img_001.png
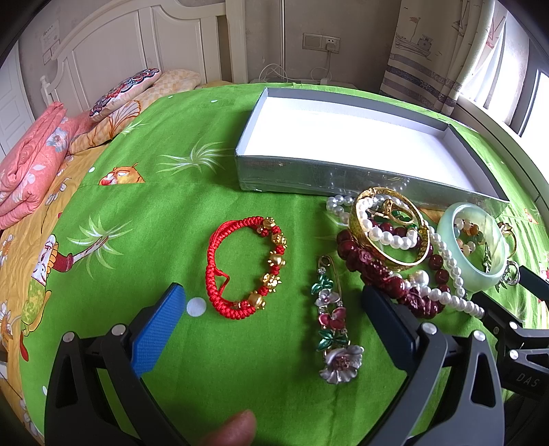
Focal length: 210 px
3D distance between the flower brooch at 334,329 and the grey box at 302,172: 10.1 cm
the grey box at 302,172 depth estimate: 14.2 cm
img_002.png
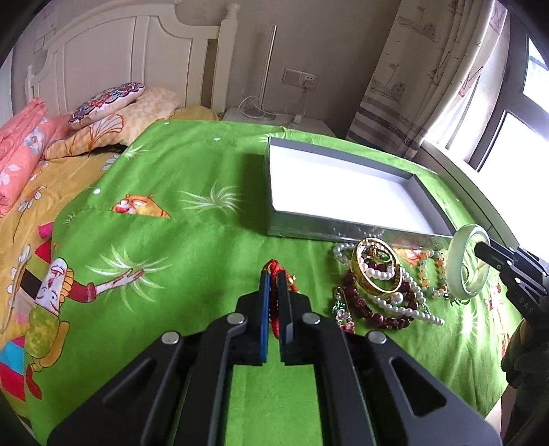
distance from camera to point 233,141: 33.4 cm
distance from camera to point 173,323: 13.1 cm
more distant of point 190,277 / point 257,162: Point 257,162
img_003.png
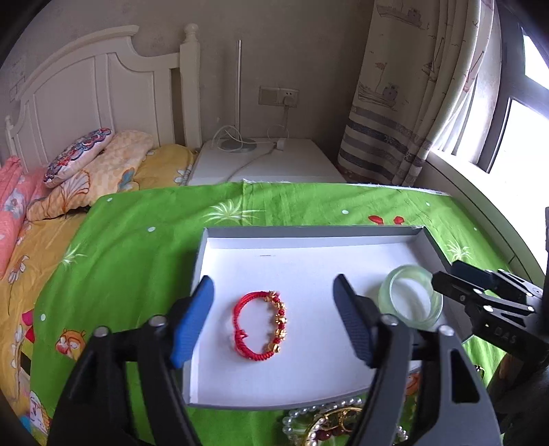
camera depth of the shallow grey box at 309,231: 23.7 cm
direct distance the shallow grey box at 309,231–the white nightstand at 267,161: 56.7 cm
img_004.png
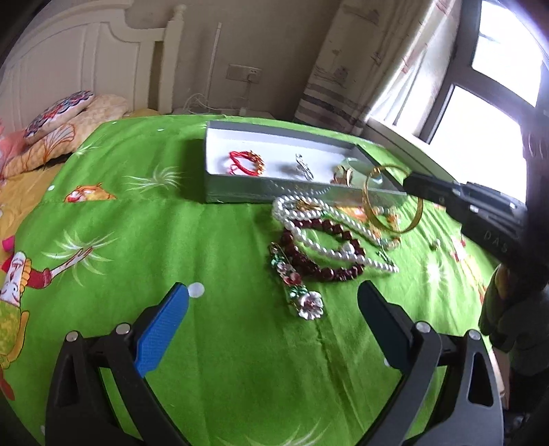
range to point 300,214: 19.4 cm
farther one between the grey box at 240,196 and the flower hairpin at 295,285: The grey box
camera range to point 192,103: 85.1 cm
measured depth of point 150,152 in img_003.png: 77.6 cm
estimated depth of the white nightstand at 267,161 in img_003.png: 74.6 cm
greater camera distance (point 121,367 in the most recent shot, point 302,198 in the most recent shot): Point 302,198 in the most recent shot
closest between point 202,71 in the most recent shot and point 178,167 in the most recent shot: Point 178,167 in the most recent shot
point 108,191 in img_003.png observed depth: 52.5 cm
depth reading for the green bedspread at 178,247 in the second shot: 17.6 cm
